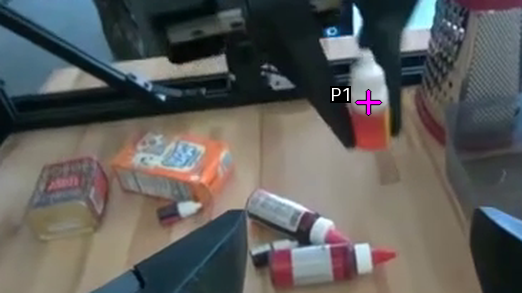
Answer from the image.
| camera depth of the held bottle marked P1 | 0.21 meters |
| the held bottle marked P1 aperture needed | 0.02 meters |
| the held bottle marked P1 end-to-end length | 0.05 meters |
